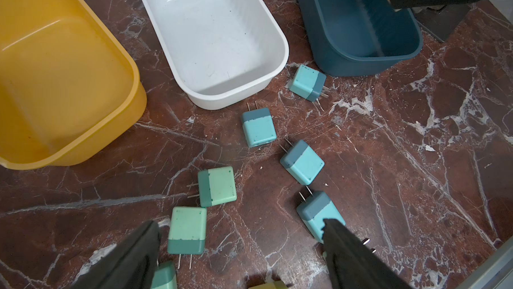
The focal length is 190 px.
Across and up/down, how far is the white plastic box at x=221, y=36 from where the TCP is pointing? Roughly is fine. left 3 cm, then up 6 cm
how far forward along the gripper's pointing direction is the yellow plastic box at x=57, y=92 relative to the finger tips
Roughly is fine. ~20 cm
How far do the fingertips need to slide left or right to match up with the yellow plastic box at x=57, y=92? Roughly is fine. left 27 cm
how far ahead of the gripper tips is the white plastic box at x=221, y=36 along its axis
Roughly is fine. ~30 cm
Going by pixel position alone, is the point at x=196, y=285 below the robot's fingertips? yes
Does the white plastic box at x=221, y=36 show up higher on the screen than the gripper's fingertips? yes
